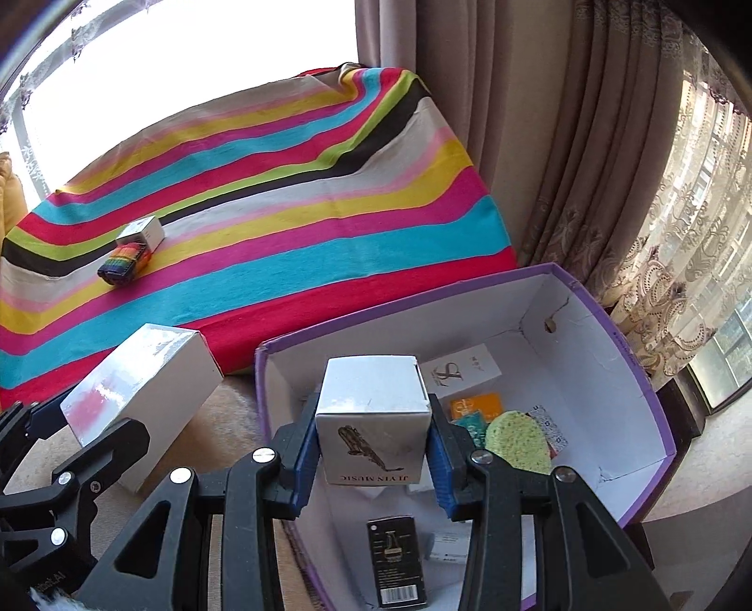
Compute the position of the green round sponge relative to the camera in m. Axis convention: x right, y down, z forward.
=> (0.122, 0.096, 0.208)
